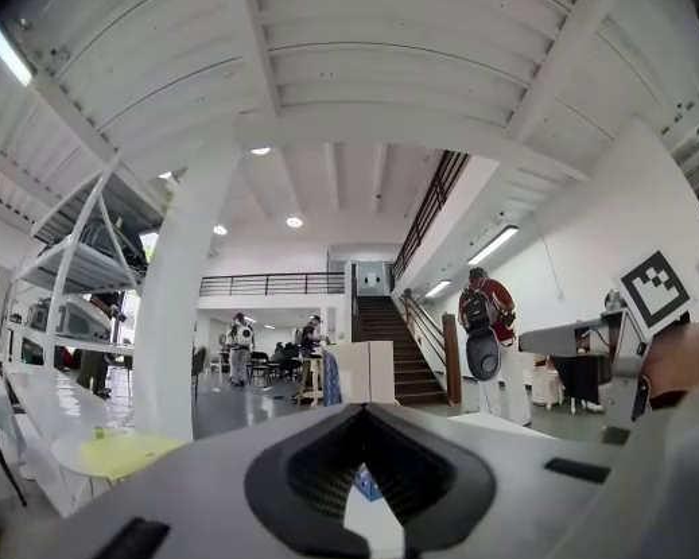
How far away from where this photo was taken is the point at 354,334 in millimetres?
2733

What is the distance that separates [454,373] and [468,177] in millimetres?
2606

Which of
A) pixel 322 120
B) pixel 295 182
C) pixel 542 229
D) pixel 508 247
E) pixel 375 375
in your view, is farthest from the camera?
pixel 295 182

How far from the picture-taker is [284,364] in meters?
5.268

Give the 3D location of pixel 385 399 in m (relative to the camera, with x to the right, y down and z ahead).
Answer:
(0.072, 0.242, 0.364)

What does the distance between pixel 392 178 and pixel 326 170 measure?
7.324ft

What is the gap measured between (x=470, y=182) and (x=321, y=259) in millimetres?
6171

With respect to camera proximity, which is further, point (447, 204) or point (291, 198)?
point (291, 198)

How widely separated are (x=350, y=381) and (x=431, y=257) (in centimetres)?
346.9

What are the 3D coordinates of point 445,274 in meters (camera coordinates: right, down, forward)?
(2.332, -0.162, 4.682)

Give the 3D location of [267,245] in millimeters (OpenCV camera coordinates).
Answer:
(-3231, -1357, 7794)

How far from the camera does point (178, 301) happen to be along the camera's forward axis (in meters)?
0.949

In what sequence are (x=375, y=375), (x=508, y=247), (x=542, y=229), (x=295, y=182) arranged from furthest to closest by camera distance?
(x=295, y=182) → (x=508, y=247) → (x=542, y=229) → (x=375, y=375)

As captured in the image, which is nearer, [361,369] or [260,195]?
[361,369]

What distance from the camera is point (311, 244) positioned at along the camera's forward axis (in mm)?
7878

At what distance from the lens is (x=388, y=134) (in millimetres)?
1424

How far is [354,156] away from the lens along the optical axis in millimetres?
6022

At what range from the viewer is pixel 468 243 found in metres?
3.314

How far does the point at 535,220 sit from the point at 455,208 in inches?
52.29

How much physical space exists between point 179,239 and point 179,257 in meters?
0.110

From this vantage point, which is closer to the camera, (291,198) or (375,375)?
(375,375)

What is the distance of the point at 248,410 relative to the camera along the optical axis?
235.8 cm

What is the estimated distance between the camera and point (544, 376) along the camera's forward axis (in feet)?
4.993
